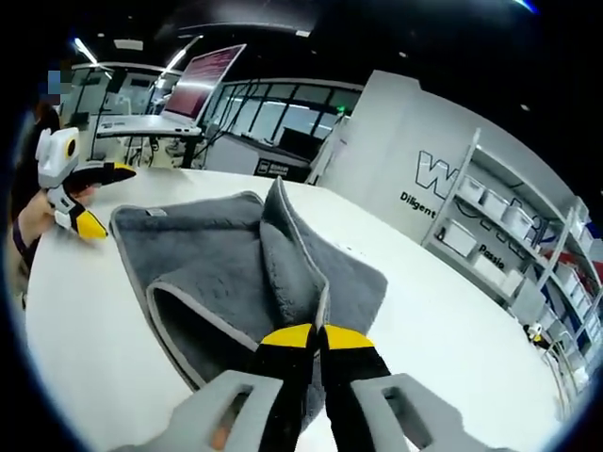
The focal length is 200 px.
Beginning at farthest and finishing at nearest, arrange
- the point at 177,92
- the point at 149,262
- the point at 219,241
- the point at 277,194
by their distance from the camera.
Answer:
the point at 177,92, the point at 277,194, the point at 219,241, the point at 149,262

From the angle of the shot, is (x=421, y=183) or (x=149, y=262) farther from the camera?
(x=421, y=183)

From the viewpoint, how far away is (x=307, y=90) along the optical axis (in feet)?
11.668

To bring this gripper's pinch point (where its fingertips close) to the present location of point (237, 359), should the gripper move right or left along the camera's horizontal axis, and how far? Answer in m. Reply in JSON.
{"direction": "left", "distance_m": 0.074}

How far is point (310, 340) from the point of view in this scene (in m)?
0.091

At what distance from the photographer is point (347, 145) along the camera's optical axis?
256.3 cm

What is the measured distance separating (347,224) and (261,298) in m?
0.485

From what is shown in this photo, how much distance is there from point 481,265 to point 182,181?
2.485 meters

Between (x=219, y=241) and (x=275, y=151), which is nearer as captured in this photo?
(x=219, y=241)

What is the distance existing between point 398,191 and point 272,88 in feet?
13.638

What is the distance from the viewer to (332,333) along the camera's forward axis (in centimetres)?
9.2

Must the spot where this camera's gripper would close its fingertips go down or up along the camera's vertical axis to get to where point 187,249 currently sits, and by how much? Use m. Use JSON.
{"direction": "up", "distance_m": 0.038}

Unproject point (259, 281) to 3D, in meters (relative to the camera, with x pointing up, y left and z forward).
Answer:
(-0.053, 0.064, 0.224)

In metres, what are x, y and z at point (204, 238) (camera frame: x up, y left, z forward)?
(-0.004, 0.156, 0.255)

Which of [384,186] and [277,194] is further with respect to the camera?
[384,186]

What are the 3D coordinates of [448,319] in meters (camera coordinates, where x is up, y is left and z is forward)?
(-0.187, -0.300, 0.340)

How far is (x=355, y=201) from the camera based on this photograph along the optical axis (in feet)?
8.646

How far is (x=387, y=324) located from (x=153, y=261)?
0.325 m

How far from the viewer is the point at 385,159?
2370 mm

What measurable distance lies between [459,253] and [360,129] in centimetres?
203.8

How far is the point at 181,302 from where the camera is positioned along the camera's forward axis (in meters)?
0.150

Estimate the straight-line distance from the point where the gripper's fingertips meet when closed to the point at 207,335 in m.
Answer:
0.108

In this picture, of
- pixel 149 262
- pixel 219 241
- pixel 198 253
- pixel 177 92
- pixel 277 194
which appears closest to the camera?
pixel 149 262

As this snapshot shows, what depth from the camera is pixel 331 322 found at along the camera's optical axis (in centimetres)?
21.7

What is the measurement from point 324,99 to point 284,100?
3.751ft

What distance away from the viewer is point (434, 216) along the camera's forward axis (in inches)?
88.17

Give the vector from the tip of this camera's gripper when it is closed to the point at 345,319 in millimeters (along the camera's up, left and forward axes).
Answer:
(-49, -28, 103)
